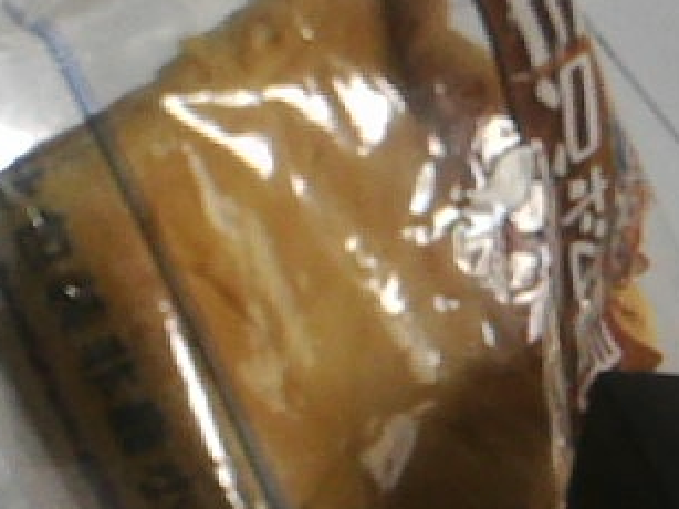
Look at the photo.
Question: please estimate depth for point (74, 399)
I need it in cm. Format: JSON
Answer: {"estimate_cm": 10.4}

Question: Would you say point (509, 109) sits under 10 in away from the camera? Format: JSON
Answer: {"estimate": true}

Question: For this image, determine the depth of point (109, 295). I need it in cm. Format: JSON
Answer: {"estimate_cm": 10.0}

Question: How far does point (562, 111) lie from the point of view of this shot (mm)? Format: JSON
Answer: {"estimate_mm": 125}

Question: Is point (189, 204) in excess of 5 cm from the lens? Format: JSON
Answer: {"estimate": true}

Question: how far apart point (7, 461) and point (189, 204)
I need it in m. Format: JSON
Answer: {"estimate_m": 0.179}

